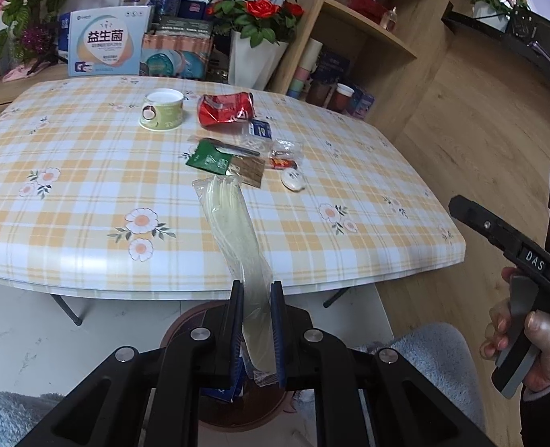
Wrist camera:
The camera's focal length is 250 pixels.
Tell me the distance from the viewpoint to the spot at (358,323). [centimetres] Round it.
85 centimetres.
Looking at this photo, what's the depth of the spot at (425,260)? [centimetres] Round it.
42 centimetres.
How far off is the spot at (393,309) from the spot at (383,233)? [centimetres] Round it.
66 centimetres.
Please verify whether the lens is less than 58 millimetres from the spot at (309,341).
Nope.
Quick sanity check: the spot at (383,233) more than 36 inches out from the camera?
Nope.
